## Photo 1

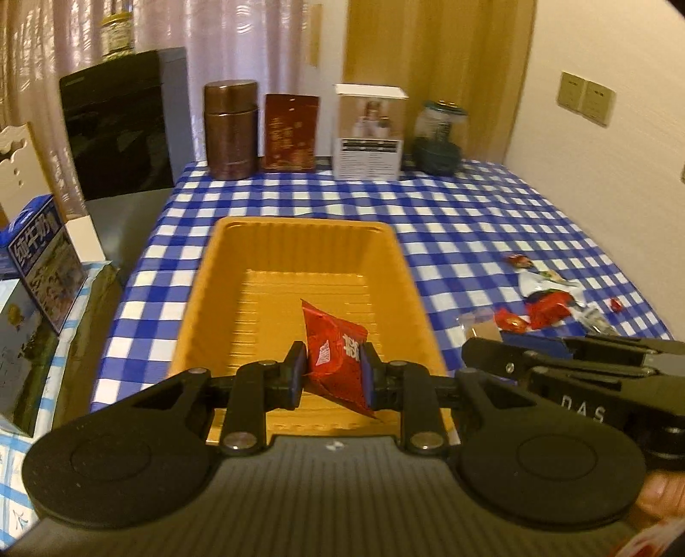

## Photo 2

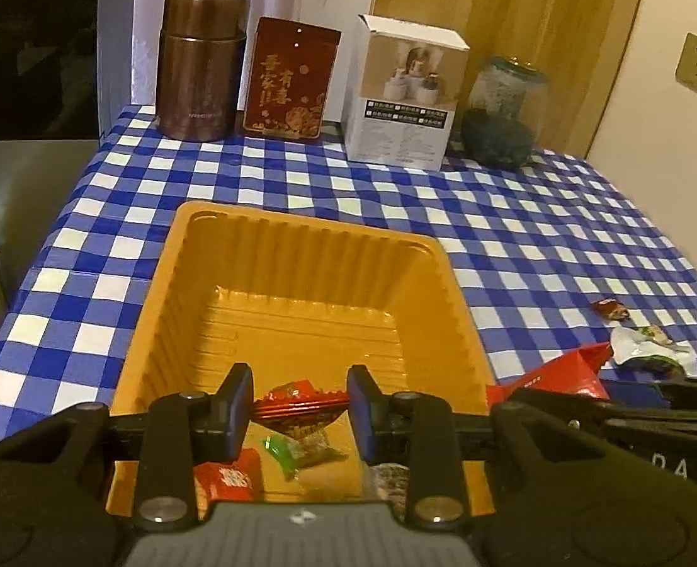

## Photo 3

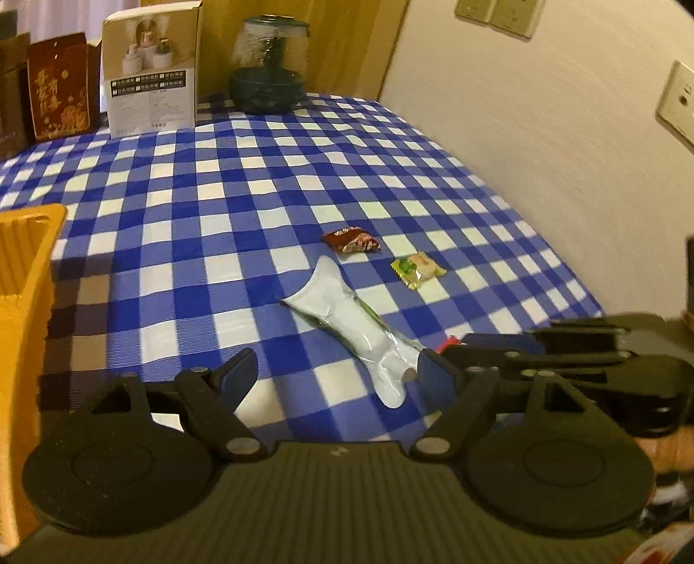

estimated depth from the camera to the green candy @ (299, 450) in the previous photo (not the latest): 268mm
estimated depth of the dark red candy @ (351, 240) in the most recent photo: 278mm
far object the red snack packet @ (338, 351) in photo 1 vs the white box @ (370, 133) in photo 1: The white box
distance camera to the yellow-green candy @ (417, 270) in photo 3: 272mm
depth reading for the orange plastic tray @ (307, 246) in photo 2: 370mm
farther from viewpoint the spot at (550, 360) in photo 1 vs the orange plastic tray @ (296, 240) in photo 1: The orange plastic tray @ (296, 240) in photo 1
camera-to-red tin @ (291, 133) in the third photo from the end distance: 588mm
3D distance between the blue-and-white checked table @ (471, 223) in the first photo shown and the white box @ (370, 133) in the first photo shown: 256mm
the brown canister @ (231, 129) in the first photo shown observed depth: 548mm
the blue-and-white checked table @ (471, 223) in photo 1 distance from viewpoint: 544mm
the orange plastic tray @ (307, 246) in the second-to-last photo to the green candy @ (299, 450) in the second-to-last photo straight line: 165mm
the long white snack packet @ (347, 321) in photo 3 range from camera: 225mm
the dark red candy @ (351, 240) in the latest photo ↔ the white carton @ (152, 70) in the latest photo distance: 354mm
